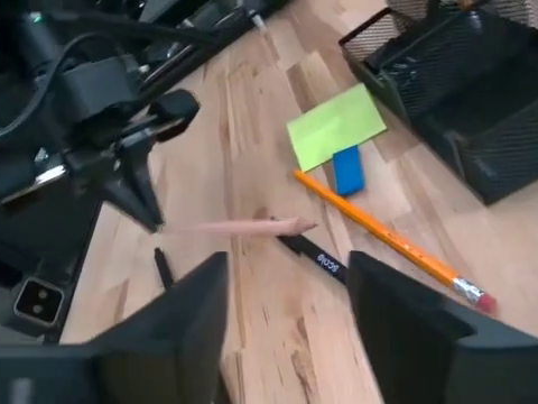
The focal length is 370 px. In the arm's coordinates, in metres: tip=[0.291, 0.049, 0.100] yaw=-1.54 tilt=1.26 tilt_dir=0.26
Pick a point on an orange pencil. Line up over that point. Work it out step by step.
Orange pencil: pixel (429, 264)
Spot straight below the gripper: (415, 384)
Error right in the picture ≈ 0.027 m
Error up in the picture ≈ 0.054 m
Picture right, in the arm's axes = (cos(yaw), sin(yaw)) = (cos(-1.54), sin(-1.54)) = (0.031, -1.000)
Picture up, in the arm's axes = (-sin(yaw), cos(yaw)) = (1.000, 0.031)
Move = error right · picture right + error up · picture up = 0.027 · (0.031, -1.000) + 0.054 · (1.000, 0.031) = (0.055, -0.025) m
New position = tip + move = (0.291, 0.049) + (0.055, -0.025) = (0.346, 0.024) m
Distance to move = √(0.055² + (-0.025)²) = 0.060 m
Lined up before moving (within 0.02 m)? 0.060 ≥ 0.02, so no
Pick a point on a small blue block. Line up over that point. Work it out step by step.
Small blue block: pixel (345, 158)
Spot straight below the gripper: (415, 384)
Error right in the picture ≈ 0.001 m
Error up in the picture ≈ 0.162 m
Picture right, in the arm's axes = (cos(yaw), sin(yaw)) = (cos(-1.54), sin(-1.54)) = (0.031, -1.000)
Picture up, in the arm's axes = (-sin(yaw), cos(yaw)) = (1.000, 0.031)
Move = error right · picture right + error up · picture up = 0.001 · (0.031, -1.000) + 0.162 · (1.000, 0.031) = (0.162, 0.004) m
New position = tip + move = (0.291, 0.049) + (0.162, 0.004) = (0.453, 0.053) m
Distance to move = √(0.162² + 0.004²) = 0.162 m
Lined up before moving (within 0.02 m)? 0.162 ≥ 0.02, so no
